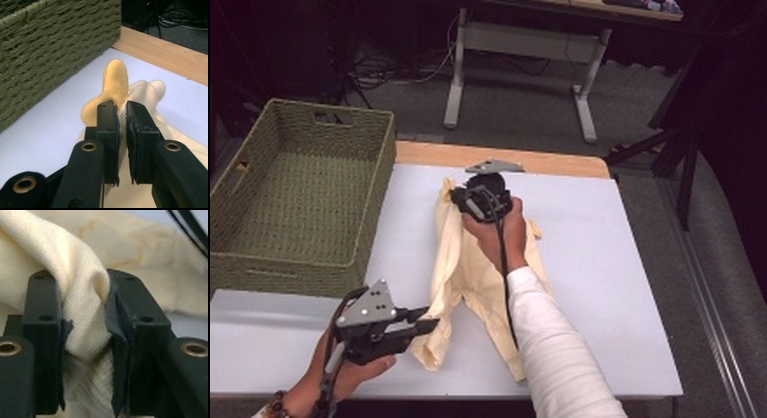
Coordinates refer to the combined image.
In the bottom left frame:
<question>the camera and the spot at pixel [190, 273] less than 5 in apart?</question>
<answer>No</answer>
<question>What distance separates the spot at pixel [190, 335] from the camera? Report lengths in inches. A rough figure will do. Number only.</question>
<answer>10</answer>
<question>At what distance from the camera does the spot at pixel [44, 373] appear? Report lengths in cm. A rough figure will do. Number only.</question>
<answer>8</answer>
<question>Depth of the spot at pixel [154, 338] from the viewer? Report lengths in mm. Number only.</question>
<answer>82</answer>
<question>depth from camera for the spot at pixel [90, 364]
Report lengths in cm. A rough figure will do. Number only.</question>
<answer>10</answer>
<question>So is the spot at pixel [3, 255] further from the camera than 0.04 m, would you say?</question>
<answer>Yes</answer>
